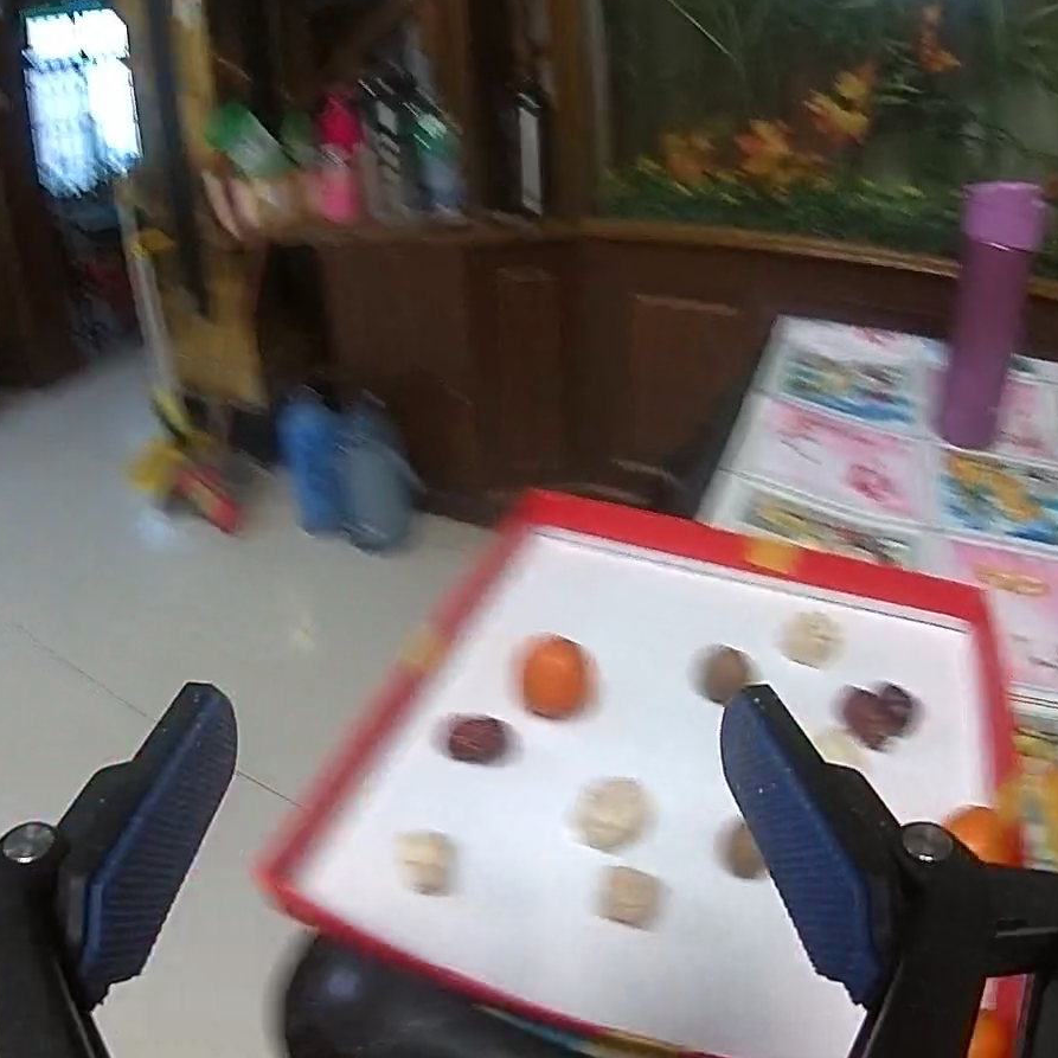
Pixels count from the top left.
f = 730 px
Suppose the red date seen at (478,739) and the brown longan seen at (726,672) swapped spots. In the image, which side of the brown longan seen at (726,672) would the red date seen at (478,739) then be on: right or left?
right
To bring the red date seen at (478,739) into the middle of the view after focusing on the brown longan seen at (726,672), should I tell the operator to pan right or left?
left
Suppose a toy car drives from the red tray seen at (736,544) straight to the photo's right side. Does it have to cross the middle of the photo?
no
Which direction of camera yaw, right or left, would take the red tray seen at (736,544) farther from the middle of the image?
left
